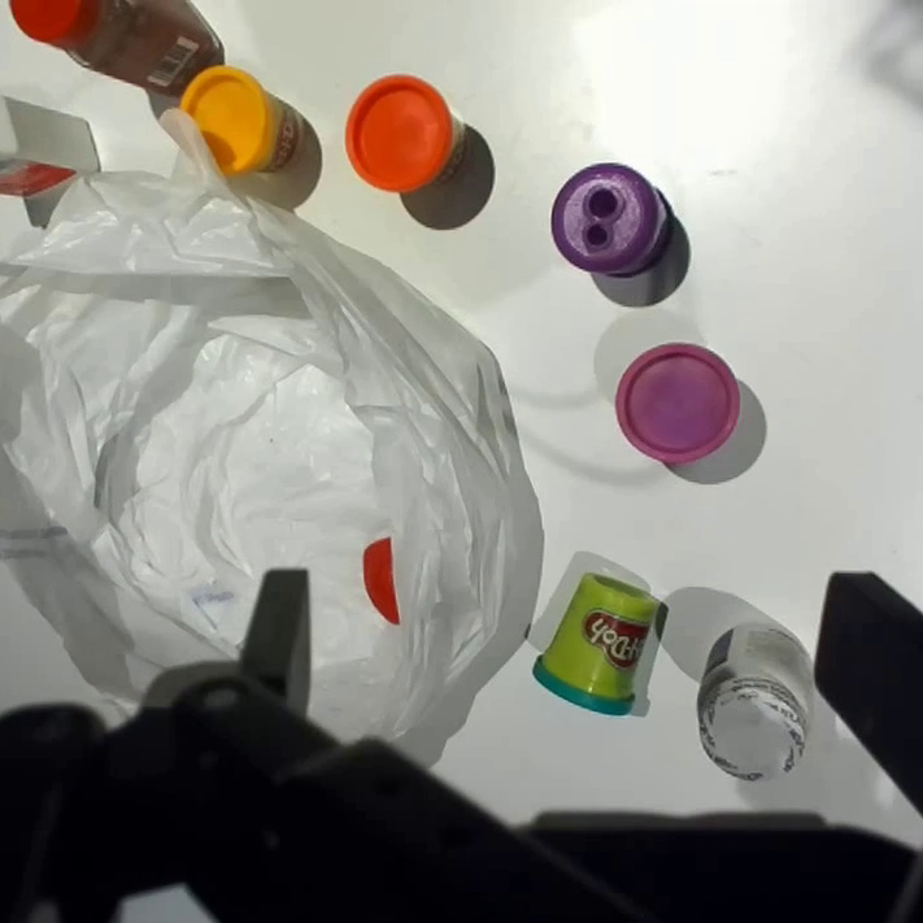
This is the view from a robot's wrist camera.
[request] Set the gripper width for the green container @ column 588, row 664: how wide is it?
[reply] 3.9 centimeters
[request] So which is further, the white plastic bag @ column 225, row 410 or the green container @ column 588, row 664?
[reply] The white plastic bag
[request] Longest visible extent of the green container @ column 588, row 664?
[reply] 6.1 centimeters
